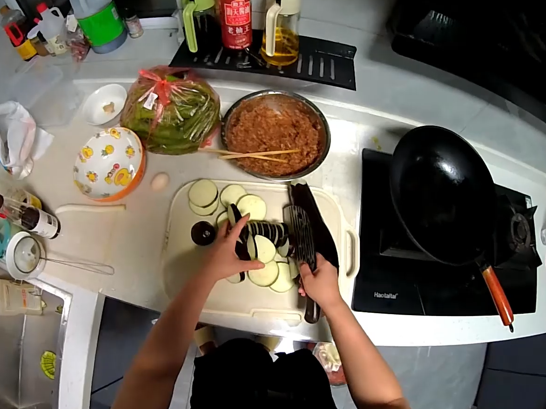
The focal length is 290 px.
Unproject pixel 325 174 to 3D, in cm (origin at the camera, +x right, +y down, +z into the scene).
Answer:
(13.6, -7.8, 73.4)

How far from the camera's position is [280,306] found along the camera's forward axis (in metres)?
0.60

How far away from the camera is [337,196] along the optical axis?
2.342ft

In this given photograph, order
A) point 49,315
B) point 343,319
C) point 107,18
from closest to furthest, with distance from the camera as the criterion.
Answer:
point 343,319
point 107,18
point 49,315

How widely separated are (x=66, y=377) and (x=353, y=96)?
3.589ft

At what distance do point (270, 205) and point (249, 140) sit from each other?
18.1 cm

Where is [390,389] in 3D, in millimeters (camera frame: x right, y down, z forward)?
(191, 285, 352)

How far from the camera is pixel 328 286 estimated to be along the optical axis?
49.4 cm

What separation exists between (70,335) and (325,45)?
95.5cm

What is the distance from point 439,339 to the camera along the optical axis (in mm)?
627

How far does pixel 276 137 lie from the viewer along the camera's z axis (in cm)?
73.3

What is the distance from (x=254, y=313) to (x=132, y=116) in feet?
1.86

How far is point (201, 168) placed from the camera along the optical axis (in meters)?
0.71

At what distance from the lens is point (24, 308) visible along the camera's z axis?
0.63 m

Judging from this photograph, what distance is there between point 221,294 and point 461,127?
0.81 meters

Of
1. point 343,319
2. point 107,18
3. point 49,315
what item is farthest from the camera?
point 49,315

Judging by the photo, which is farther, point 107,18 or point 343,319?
point 107,18

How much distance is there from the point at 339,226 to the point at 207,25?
1.764ft

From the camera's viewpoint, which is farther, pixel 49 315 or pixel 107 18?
pixel 49 315

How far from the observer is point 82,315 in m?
0.57

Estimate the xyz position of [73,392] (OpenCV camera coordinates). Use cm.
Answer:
(-50.8, 50.5, 49.2)

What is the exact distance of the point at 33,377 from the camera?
666mm
